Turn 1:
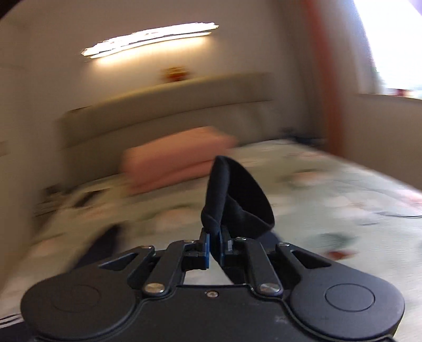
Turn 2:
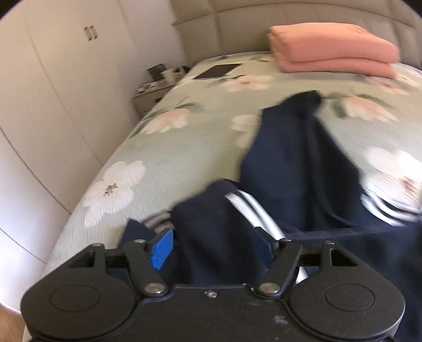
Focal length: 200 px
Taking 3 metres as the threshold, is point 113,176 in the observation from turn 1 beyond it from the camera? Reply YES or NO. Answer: NO
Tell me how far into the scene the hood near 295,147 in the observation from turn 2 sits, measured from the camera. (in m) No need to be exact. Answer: 0.3
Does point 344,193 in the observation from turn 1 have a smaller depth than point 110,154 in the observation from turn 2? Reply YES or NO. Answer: YES
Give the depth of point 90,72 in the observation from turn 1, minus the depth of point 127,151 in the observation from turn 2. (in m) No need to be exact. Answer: 0.8
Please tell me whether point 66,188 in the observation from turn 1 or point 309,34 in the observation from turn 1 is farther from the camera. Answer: point 66,188 in the observation from turn 1
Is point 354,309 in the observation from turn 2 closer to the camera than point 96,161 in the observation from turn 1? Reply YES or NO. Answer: YES
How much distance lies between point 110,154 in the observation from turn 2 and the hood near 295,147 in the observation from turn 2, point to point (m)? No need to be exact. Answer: 1.3
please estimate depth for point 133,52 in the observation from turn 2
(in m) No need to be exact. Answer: 1.3
